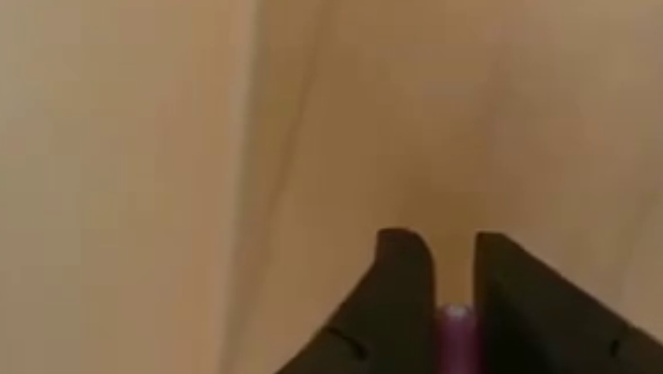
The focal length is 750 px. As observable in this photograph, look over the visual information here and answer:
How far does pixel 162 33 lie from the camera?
11.2 centimetres

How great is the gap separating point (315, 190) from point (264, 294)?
0.067 ft

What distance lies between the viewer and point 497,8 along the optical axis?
104mm

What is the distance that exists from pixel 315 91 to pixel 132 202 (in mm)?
35

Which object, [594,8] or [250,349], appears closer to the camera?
[594,8]

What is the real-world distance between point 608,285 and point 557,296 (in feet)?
0.131

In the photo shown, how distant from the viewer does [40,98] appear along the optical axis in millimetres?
118

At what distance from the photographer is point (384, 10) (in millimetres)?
106

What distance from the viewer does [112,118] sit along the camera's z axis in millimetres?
118

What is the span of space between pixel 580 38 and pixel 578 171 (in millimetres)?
20

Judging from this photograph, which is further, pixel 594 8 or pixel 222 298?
pixel 222 298

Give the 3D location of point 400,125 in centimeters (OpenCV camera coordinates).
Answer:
(1.1, -0.9, 11.2)

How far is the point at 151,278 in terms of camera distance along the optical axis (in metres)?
0.127

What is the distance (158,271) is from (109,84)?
32mm

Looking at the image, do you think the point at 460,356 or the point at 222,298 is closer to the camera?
the point at 460,356

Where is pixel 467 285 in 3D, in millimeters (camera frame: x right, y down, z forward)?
(22, 16, 120)

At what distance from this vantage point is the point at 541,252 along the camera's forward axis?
0.117m

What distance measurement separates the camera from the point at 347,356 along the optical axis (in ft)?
0.228

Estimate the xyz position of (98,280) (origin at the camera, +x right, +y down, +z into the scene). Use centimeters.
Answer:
(-3.8, 1.5, 12.8)

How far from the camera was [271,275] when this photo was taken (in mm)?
124

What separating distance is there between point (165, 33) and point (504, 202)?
57mm
